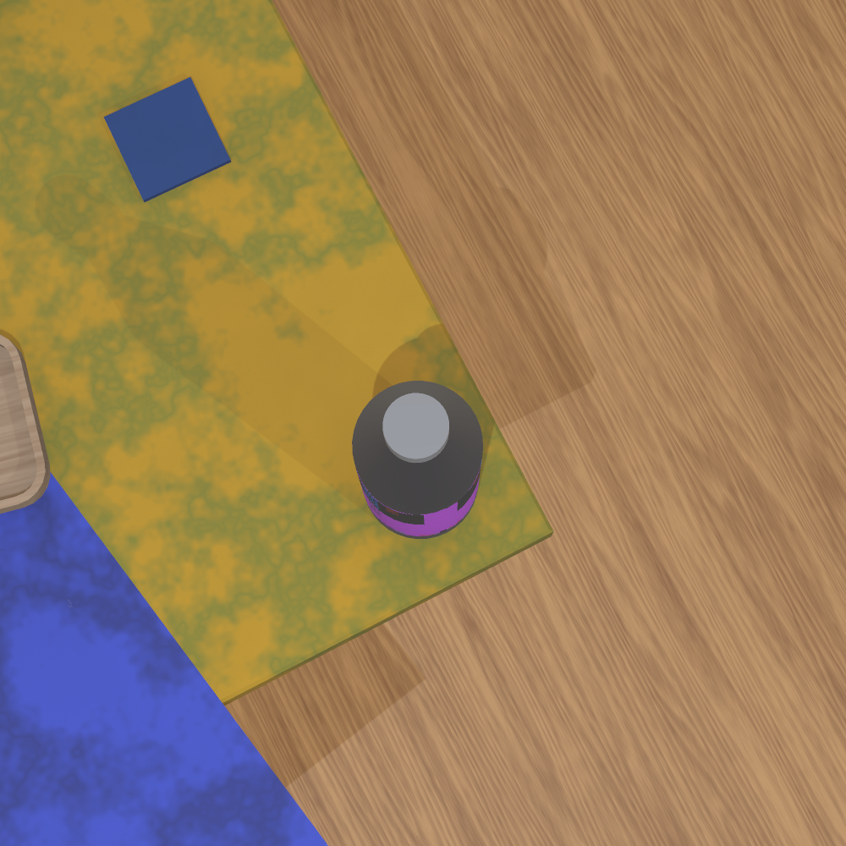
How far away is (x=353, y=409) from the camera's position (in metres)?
1.092

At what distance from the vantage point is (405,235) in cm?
192.6

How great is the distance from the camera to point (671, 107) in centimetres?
194.4

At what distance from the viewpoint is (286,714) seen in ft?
6.081

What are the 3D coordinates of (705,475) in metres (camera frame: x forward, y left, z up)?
(1.886, -0.266, -0.050)

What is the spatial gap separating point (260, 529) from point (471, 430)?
0.183 m

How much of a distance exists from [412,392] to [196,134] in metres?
0.256

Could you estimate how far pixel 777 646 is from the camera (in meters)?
1.859

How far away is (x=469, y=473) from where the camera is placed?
948 mm

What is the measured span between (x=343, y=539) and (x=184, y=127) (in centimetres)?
24.6

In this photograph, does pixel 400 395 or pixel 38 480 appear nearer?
pixel 400 395

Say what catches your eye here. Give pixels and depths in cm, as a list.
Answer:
- bottle (418,458): 89.7 cm

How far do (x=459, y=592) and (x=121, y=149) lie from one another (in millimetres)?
843

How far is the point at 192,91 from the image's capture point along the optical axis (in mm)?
1117

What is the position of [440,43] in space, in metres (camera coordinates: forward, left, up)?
(1.957, -0.017, 0.370)

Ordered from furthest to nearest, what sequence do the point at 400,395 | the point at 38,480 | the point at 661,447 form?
the point at 661,447 > the point at 38,480 > the point at 400,395

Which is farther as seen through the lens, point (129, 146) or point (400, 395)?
point (129, 146)

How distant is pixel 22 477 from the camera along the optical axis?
42.69 inches
